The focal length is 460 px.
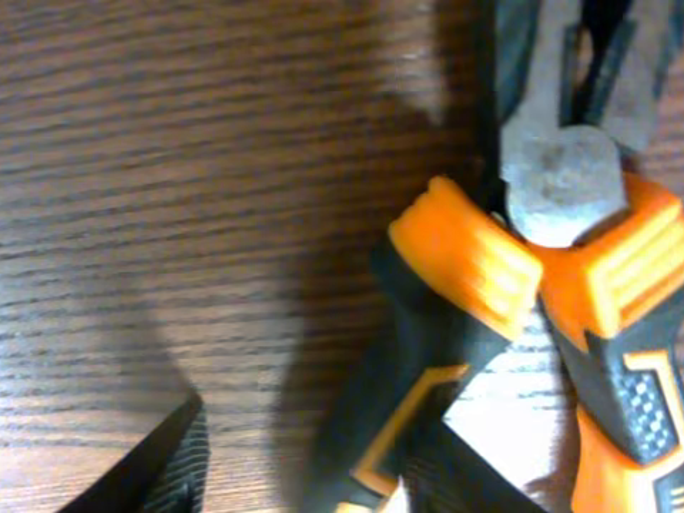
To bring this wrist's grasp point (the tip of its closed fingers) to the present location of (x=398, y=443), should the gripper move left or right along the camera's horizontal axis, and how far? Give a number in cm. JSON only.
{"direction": "right", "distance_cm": 1.8}

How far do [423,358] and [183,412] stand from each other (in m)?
0.045

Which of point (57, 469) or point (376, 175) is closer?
point (376, 175)

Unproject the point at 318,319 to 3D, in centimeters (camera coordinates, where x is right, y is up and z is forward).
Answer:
(-0.5, -1.2, 8.7)

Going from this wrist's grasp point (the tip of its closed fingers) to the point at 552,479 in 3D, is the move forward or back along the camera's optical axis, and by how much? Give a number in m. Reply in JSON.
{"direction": "forward", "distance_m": 0.022}

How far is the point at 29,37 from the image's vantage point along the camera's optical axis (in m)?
0.059

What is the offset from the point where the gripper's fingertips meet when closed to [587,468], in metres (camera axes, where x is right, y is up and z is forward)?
(0.058, -0.008, 0.003)

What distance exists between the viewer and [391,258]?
7.1cm

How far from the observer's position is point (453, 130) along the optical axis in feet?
0.240

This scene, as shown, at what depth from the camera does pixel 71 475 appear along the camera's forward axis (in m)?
0.099

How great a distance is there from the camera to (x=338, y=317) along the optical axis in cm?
8.7

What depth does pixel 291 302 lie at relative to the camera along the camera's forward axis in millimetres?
84

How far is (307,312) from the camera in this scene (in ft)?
0.281

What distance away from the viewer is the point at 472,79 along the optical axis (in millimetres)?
70

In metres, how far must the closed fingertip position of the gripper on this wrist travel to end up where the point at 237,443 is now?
0.017

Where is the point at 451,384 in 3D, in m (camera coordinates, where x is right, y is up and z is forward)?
(0.017, -0.020, 0.074)

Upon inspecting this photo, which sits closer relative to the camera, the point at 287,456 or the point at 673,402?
the point at 673,402

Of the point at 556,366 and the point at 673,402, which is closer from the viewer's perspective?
the point at 673,402

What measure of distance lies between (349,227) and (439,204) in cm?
1.7

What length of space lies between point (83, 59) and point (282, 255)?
0.138 ft

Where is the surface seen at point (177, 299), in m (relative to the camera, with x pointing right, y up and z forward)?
(-0.030, -0.008, 0.081)

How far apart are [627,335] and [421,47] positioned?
0.052m

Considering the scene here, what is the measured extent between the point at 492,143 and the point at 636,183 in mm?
23

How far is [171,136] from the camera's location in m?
0.068

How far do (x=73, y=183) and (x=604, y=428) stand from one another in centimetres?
10.0
